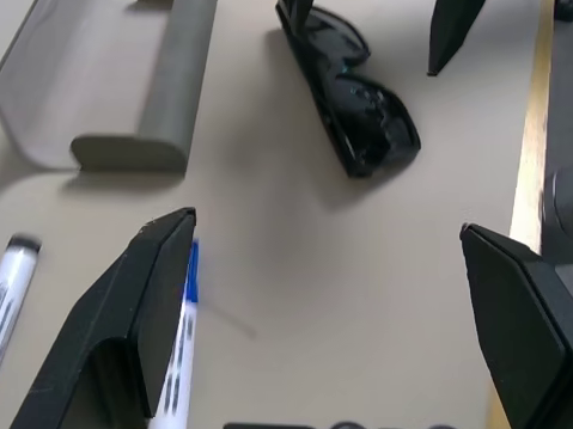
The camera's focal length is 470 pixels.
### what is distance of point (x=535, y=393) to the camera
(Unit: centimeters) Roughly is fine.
8

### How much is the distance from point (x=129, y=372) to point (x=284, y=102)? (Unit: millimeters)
225

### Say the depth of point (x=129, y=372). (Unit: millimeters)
82

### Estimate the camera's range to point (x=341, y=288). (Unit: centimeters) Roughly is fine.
22

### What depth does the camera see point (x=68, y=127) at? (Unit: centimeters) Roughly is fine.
27

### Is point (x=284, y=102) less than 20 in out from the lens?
Yes.

